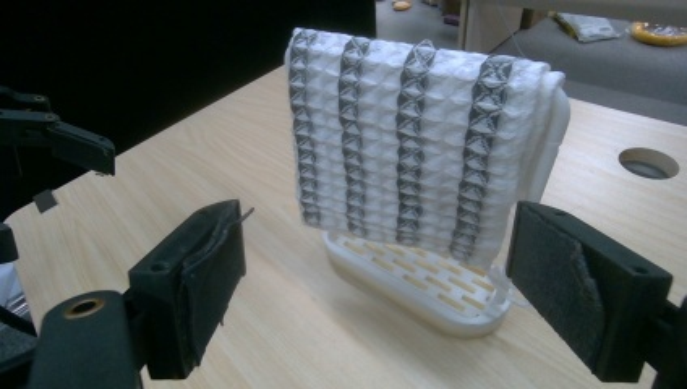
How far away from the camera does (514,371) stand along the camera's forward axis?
0.240 m

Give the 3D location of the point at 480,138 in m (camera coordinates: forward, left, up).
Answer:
(0.160, -0.062, 0.025)

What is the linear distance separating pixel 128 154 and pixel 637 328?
1.866 feet

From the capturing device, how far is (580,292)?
0.240 feet

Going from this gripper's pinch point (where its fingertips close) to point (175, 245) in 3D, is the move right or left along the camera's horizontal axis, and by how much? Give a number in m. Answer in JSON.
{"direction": "left", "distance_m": 0.043}

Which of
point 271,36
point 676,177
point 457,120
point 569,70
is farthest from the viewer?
point 569,70

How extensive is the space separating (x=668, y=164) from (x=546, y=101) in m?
0.331

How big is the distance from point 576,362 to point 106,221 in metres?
0.472

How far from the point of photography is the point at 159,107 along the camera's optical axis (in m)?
1.140

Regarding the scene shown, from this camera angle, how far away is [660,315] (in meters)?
0.064

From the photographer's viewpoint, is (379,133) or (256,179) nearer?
(379,133)

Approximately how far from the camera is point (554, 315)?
0.082 metres

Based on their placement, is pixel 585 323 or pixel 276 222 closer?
pixel 585 323

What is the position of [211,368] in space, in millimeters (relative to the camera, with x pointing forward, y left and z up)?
(270, 102, -135)

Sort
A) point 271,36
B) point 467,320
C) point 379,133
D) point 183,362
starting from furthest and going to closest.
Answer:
point 271,36, point 467,320, point 379,133, point 183,362

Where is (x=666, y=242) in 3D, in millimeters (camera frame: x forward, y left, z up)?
(291, -269, -40)

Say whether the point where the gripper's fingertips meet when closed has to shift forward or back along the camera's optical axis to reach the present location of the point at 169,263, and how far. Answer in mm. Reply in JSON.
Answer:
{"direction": "back", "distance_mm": 47}

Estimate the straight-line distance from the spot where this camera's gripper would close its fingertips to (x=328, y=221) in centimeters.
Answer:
14.4

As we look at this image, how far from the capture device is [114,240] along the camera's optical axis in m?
0.383

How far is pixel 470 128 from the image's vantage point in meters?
0.159

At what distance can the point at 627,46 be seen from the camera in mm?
1712

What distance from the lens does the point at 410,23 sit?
7.223ft

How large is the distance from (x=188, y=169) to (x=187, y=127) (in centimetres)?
10.6

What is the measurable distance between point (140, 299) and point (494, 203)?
162mm

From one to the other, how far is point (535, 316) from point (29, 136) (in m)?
0.370

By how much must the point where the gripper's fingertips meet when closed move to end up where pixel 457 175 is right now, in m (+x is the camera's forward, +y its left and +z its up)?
(0.068, -0.050, 0.016)

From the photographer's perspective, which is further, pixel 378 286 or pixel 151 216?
pixel 151 216
